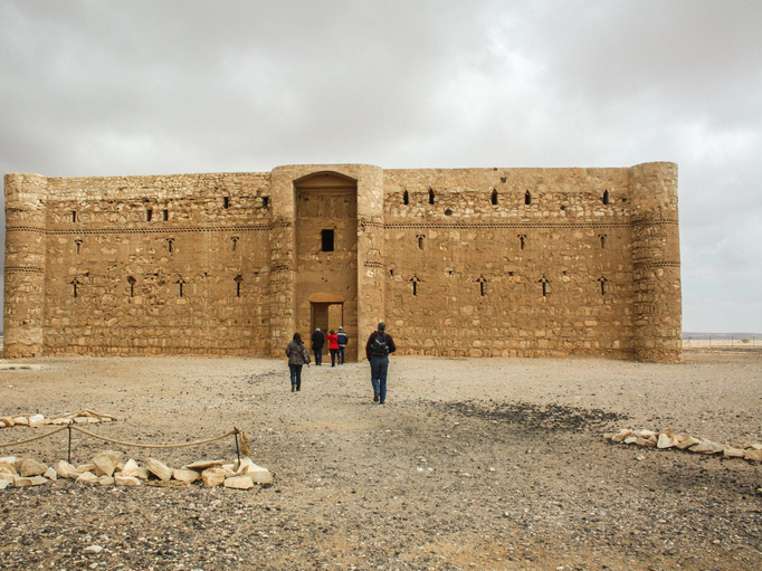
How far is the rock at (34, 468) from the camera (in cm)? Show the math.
Opposite edges: (18, 467), (47, 467)
Physical size ≈ 31.6 cm
Size in pixels = 47 − 18 = 29 px
Focal length ≈ 570 px
Distance = focal length × physical size / size in pixels = 570 × 31.6 / 29 = 621.1 cm
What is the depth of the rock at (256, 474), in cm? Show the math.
Opposite edges: (246, 470), (272, 480)
Physical size ≈ 32.0 cm
Size in pixels = √((272 − 246)² + (480 − 470)²) = 28 px
Distance = focal length × physical size / size in pixels = 570 × 32.0 / 28 = 651.4 cm
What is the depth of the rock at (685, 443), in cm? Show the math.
Opposite edges: (675, 444), (699, 442)
Physical size ≈ 32.1 cm
Size in pixels = √((699 − 675)² + (444 − 442)²) = 24 px
Distance = focal length × physical size / size in pixels = 570 × 32.1 / 24 = 762.4 cm
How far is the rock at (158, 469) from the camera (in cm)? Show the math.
Opposite edges: (145, 460), (171, 478)
Physical size ≈ 35.7 cm
Size in pixels = √((171 − 145)² + (478 − 460)²) = 32 px
Distance = focal length × physical size / size in pixels = 570 × 35.7 / 32 = 635.9 cm
